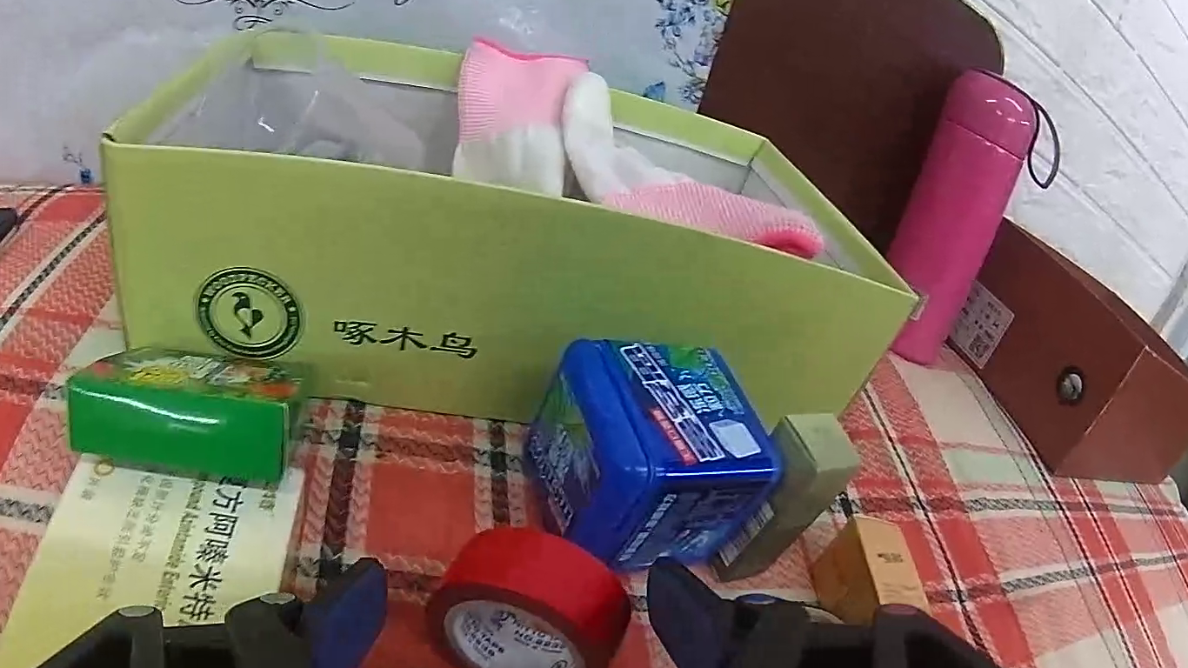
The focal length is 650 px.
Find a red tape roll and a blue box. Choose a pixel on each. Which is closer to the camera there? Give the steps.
Red tape roll: at (529, 614), depth: about 12.8 cm
Blue box: at (650, 453), depth: about 16.3 cm
Comparison: 12.8 < 16.3
Closer to the camera: red tape roll
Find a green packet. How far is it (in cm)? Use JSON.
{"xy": [190, 414], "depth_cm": 14.6}
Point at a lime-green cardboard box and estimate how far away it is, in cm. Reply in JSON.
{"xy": [432, 292], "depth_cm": 18.9}
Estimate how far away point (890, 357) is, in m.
0.358
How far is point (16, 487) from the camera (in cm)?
15.3
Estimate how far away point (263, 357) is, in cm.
20.0
